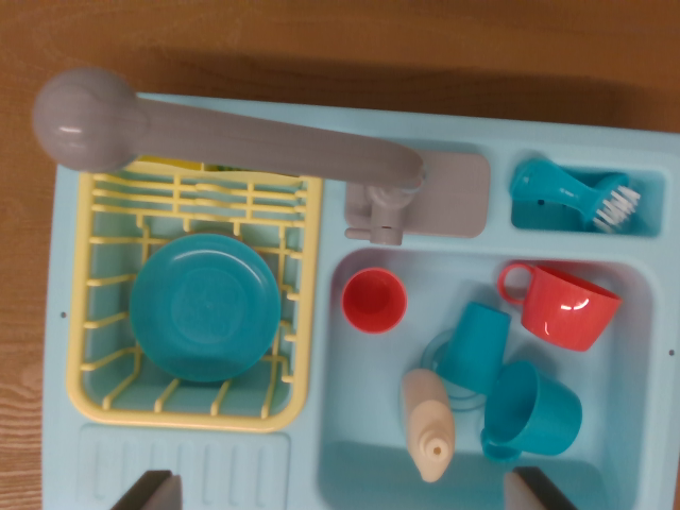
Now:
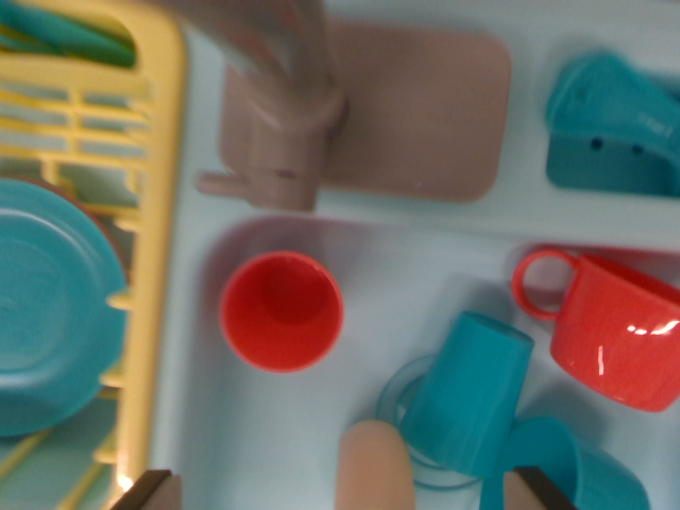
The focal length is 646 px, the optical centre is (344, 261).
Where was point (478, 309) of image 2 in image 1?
[479, 301]
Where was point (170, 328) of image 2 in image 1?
[317, 310]
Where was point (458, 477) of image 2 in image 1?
[472, 403]
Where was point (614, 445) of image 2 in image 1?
[564, 379]
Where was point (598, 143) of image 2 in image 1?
[541, 202]
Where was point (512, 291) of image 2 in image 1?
[498, 289]
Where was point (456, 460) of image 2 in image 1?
[471, 384]
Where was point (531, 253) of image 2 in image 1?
[508, 266]
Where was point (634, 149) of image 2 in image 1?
[561, 205]
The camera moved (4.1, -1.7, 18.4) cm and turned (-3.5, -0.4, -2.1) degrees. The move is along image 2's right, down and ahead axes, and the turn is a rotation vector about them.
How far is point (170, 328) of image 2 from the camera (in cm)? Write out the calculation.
In image 1: (317, 310)
Lens distortion: small
Without the rotation = (317, 310) rotated by (3.5, 0.4, 2.1) degrees = (321, 270)
Disparity in x = 321 - 170 = 151 px
Pixels from centre = 321 - 344 = -23 px
Depth = (focal length * move right - pixels from centre * move ahead) / disparity = (646 * 4.1 - (-23) * 18.4) / 151 = (2648.6 - (-423.2)) / 151 = 3071.8 / 151 = 20.3 cm
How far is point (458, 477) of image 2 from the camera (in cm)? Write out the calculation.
In image 1: (472, 403)
Lens distortion: small
Without the rotation = (472, 403) rotated by (3.5, 0.4, 2.1) degrees = (471, 367)
Disparity in y = 367 - 477 = -110 px
Pixels from centre = 367 - 261 = 106 px
Depth = (focal length * move down - pixels from centre * move ahead) / disparity = (646 * (-1.7) - 106 * 18.4) / (-110) = (-1098.2 - 1950.4) / (-110) = -3048.6 / (-110) = 27.7 cm
